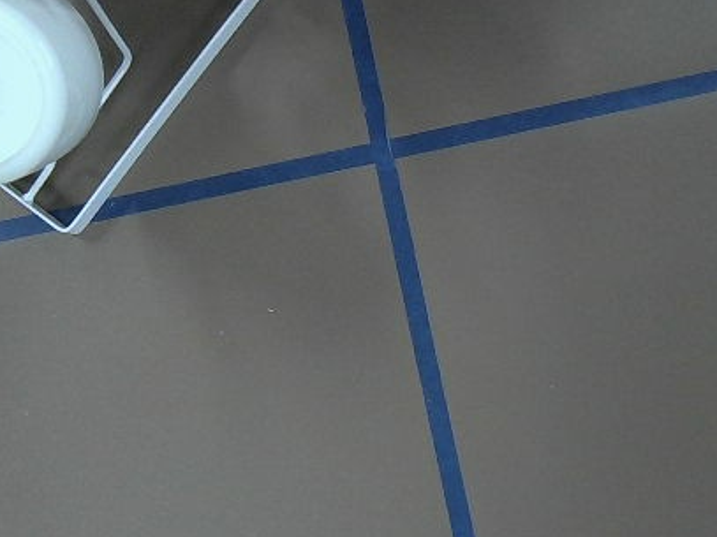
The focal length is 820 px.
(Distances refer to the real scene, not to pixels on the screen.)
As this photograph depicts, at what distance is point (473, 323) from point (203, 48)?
18.2cm

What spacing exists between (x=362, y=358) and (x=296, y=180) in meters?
0.089

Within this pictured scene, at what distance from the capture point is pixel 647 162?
0.385 meters

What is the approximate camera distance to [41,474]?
38.4cm

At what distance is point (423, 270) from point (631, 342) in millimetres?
102

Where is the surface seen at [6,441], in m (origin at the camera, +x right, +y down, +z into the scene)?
(-0.168, 0.082, 0.385)

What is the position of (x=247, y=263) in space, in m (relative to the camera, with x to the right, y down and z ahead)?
(-0.052, -0.002, 0.386)

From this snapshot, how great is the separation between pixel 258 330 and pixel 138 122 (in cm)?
11.4

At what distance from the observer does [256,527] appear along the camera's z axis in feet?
1.253

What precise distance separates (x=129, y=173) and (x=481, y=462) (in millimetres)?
215

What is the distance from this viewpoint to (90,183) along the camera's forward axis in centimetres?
38.8

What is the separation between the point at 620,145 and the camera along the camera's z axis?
0.386 meters

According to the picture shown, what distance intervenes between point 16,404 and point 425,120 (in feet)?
0.774

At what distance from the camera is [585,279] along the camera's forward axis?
0.384 metres

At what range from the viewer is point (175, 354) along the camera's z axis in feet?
1.264

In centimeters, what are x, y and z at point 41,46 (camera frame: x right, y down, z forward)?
(-9.1, -6.4, 23.5)

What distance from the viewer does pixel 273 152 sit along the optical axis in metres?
0.388

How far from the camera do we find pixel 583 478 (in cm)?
38.1
